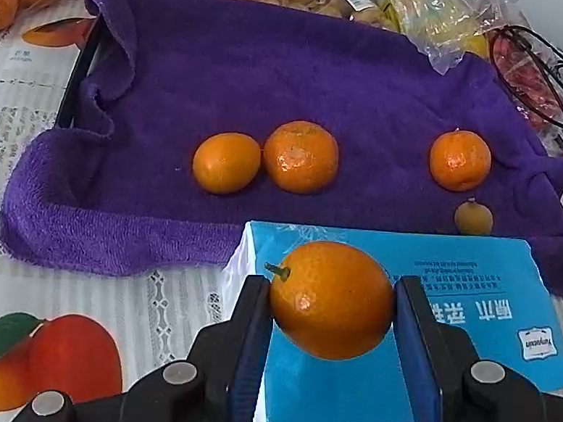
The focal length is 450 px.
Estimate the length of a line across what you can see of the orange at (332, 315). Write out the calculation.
Real span ≈ 3.2 cm
Endpoints: (328, 241), (335, 359)
Span in pixels = √((335 - 328)² + (359 - 241)²) = 118 px
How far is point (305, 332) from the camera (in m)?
0.107
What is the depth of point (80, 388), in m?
0.153
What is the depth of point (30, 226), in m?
0.165
